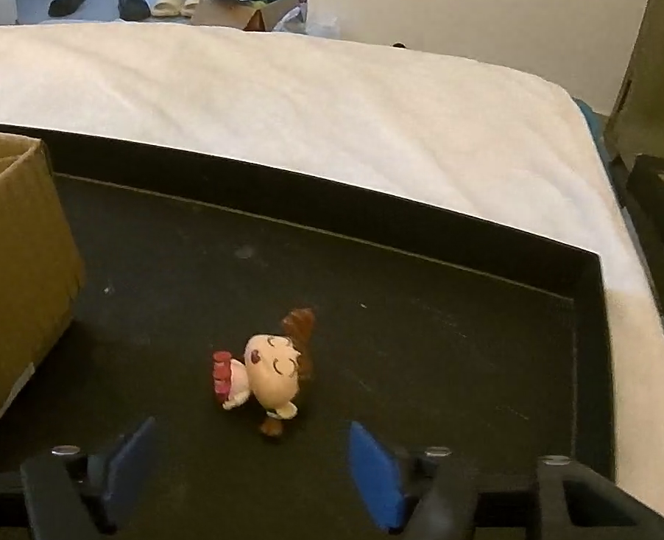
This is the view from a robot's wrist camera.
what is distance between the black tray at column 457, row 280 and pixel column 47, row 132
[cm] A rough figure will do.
27 centimeters
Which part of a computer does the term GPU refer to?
The graphics processing unit
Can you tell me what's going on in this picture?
A small brown-haired figurine lies in a black tray in front of a gripper's blue-padded fingers, with part of a cardboard box on the left and a pale cloth-covered surface behind.
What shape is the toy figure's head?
Rounded, like an oval
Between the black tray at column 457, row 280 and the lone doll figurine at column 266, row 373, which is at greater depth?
the black tray
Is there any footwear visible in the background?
Yes, there are some shoes at the top left of the picture.
